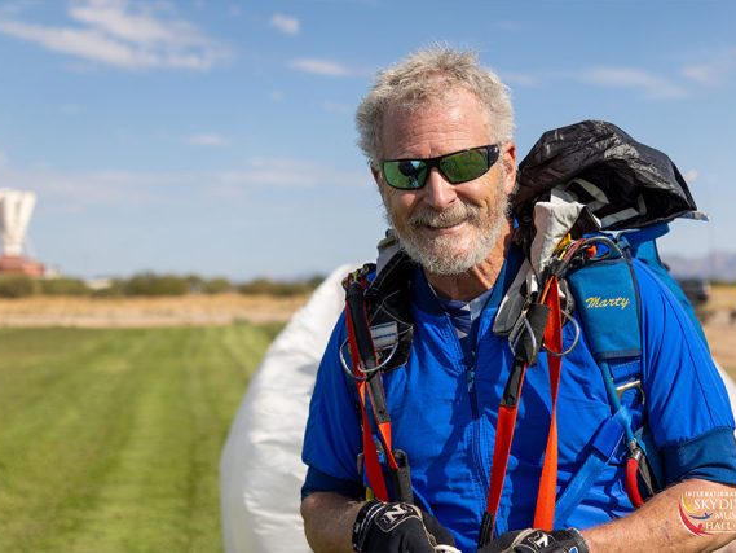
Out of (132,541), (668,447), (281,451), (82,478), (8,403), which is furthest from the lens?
(8,403)

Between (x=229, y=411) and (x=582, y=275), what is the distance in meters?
8.82

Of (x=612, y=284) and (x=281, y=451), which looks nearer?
(x=612, y=284)

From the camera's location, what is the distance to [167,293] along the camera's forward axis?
60.4 metres

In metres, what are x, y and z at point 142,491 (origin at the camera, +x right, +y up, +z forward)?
(-1.75, -1.67, 6.98)

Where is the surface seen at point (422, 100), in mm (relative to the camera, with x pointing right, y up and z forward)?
(134, 435, 2208)

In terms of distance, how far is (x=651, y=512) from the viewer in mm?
1963

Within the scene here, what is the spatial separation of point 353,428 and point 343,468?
116 mm

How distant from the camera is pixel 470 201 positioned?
2222 mm

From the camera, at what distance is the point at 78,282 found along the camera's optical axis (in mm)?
59841

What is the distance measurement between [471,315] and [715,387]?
0.60 m

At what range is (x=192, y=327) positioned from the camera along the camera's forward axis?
30.0 metres

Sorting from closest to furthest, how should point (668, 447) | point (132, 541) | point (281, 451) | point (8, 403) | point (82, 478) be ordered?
point (668, 447) < point (281, 451) < point (132, 541) < point (82, 478) < point (8, 403)

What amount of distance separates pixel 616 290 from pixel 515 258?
0.33 m

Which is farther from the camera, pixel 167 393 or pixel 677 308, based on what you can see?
pixel 167 393

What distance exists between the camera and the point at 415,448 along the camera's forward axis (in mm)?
2175

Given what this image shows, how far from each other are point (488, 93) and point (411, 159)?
26 centimetres

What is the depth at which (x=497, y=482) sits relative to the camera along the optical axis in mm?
2044

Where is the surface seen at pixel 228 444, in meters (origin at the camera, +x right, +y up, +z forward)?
(-0.66, -0.79, 4.21)

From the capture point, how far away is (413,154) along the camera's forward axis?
222 cm

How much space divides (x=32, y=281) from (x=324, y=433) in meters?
58.9

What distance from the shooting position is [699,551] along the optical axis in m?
2.01

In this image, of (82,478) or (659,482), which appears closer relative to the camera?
(659,482)
